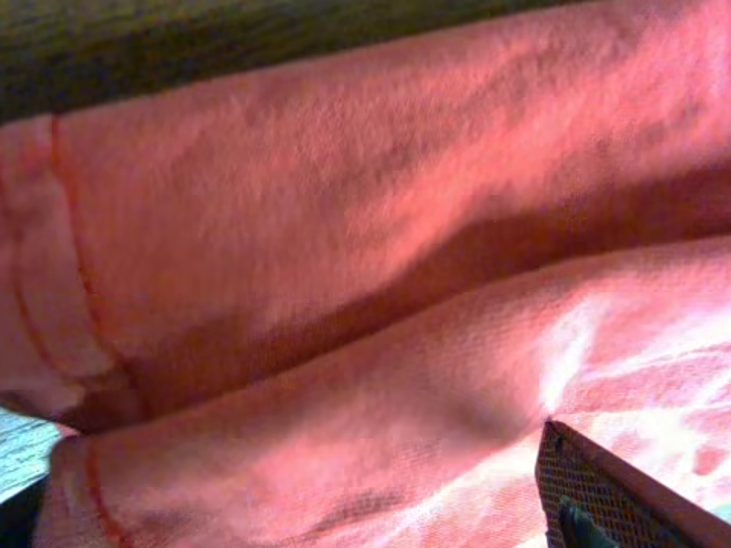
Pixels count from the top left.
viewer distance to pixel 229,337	9 centimeters
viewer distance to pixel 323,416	9 centimeters
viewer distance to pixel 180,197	7 centimeters
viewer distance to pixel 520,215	10 centimeters
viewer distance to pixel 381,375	9 centimeters
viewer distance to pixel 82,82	7 centimeters
